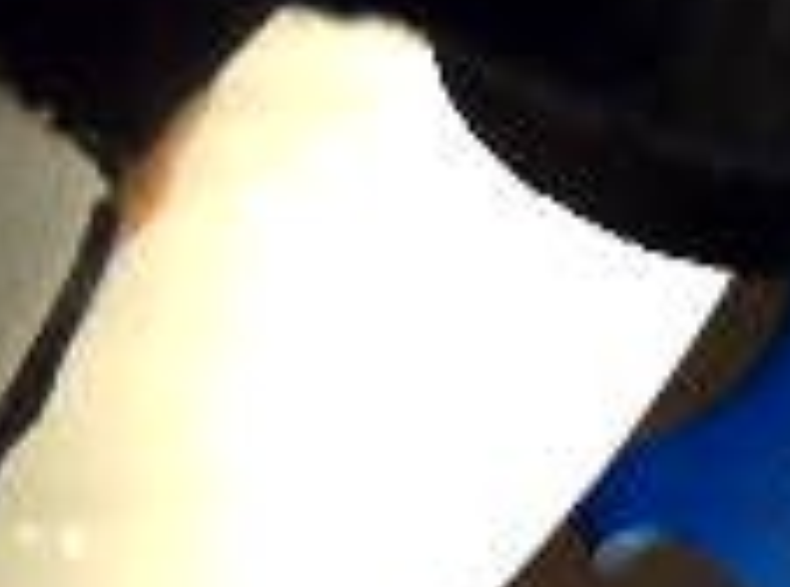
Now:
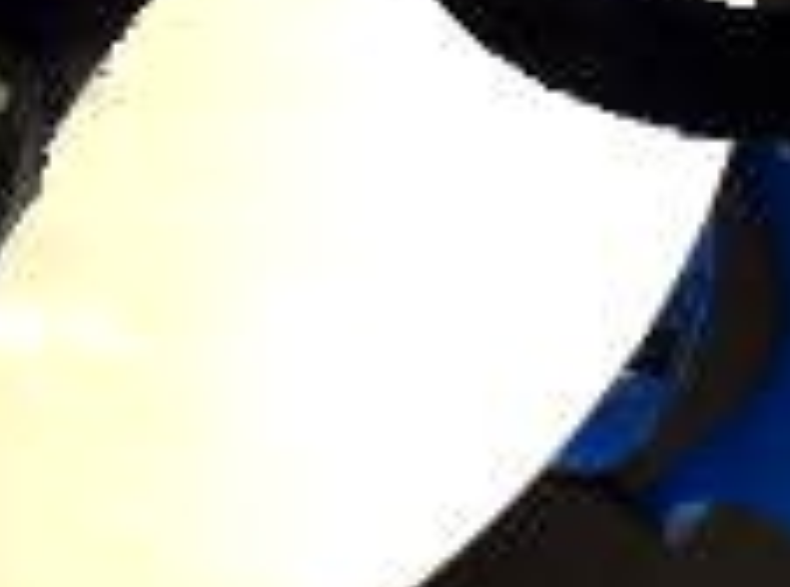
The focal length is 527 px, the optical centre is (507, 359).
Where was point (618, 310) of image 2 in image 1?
[502, 487]
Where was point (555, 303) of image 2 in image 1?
[301, 506]
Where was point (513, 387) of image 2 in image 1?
out of view
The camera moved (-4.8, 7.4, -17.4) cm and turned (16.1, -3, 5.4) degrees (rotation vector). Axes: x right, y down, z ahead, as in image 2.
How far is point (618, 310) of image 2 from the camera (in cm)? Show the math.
Same point in image 1: (502, 487)
Lens distortion: small
Corrected for the turn = (502, 487) rotated by (-16.1, 3, -5.4) degrees = (552, 659)
Disparity in y = 659 − 310 = 349 px
Pixels from centre = 659 − 359 = 300 px
Depth = (focal length × move down − pixels from centre × move ahead) / disparity = (527 × 7.4 − 300 × (-17.4)) / 349 = (3899.8 − (-5220)) / 349 = 9119.8 / 349 = 26.1 cm
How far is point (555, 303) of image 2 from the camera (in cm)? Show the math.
Same point in image 1: (301, 506)
Lens distortion: too large to triangulate
Depth by eye ≈ 24.6 cm
